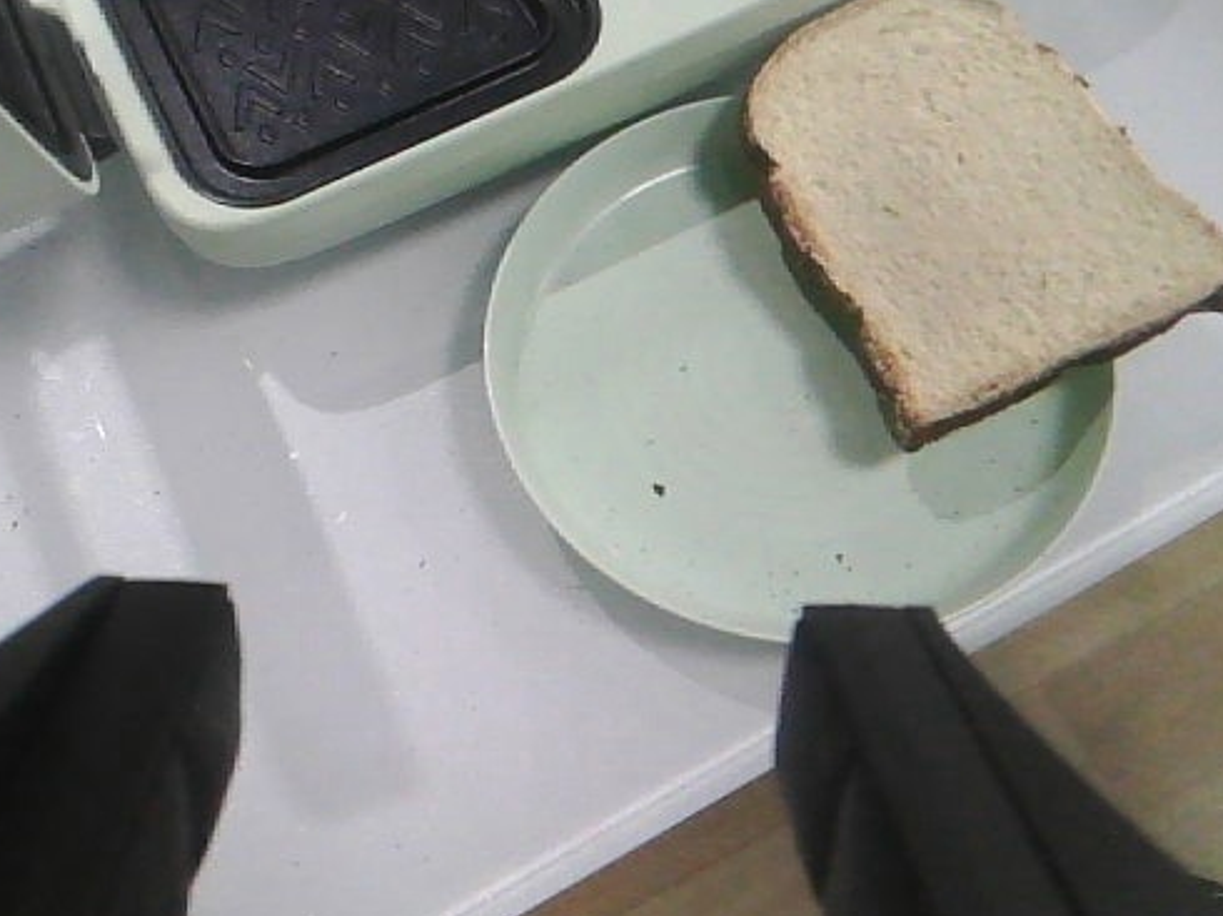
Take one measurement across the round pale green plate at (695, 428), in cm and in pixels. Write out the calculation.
Physical size ≈ 17.7 cm
Edge pixels: (519, 230), (1010, 579)
Size in the image = √((1010 - 519)² + (579 - 230)²) = 602 px
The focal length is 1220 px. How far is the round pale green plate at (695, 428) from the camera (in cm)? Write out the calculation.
Depth = focal length × physical size / size in the image = 1220 × 17.7 / 602 = 35.9 cm
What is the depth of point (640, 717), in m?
0.342
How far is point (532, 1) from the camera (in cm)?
37.9
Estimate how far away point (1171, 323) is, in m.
0.351
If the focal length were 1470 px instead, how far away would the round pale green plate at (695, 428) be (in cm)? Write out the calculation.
Depth = focal length × physical size / size in the image = 1470 × 17.7 / 602 = 43.2 cm
